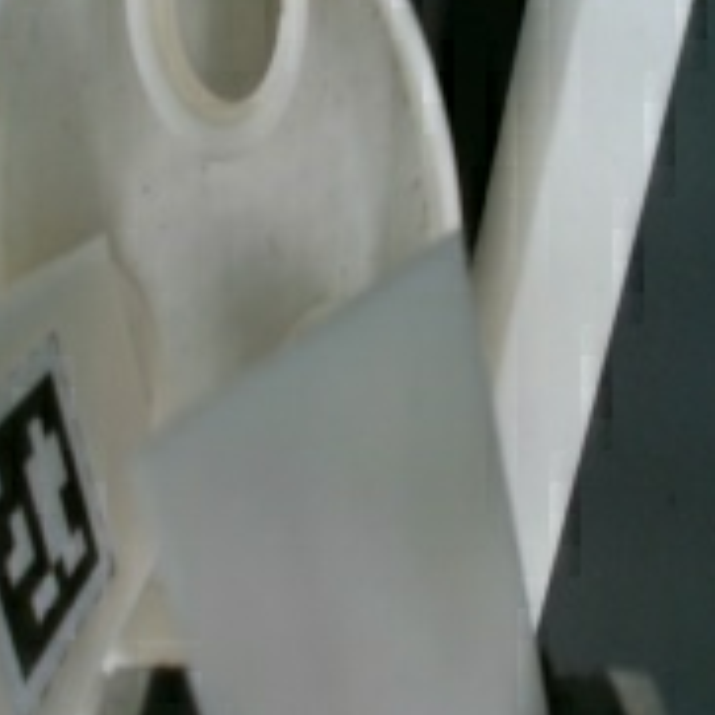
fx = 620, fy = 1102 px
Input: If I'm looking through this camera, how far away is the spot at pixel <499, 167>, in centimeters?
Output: 14.3 cm
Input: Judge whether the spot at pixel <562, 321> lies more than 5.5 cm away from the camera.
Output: Yep
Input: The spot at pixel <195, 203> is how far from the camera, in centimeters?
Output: 14.3 cm
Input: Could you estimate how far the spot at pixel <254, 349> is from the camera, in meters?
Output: 0.149 m
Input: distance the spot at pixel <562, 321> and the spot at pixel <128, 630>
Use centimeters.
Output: 10.5 cm
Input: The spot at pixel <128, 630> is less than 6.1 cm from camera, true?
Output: Nope
